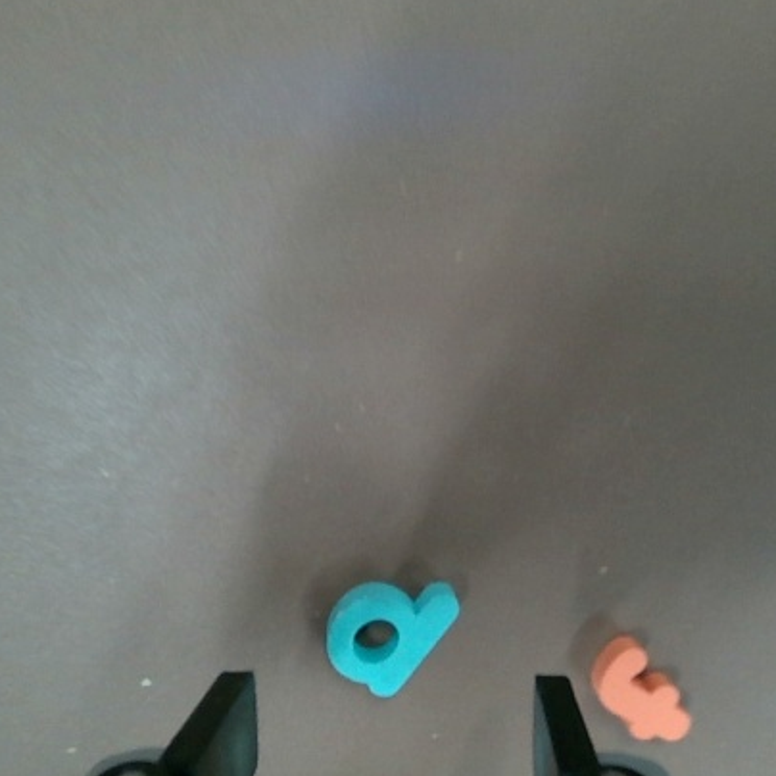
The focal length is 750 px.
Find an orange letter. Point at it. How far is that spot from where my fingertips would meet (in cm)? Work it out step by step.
Where the fingertips would meet: pixel (399, 711), depth ≈ 16.4 cm
Orange letter: pixel (640, 684), depth ≈ 19.5 cm
Ahead = object depth - fingertip depth = 19.5 - 16.4 = 3.1 cm
Right of the fingertips ≈ 6.1 cm
Down from the fingertips ≈ 0.5 cm
Distance = √(ahead² + right² + down²) = √(3.1² + 6.1² + 0.5²) = 6.9 cm
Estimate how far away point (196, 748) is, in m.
0.125
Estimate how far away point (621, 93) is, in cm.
17.2
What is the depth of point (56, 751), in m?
0.189
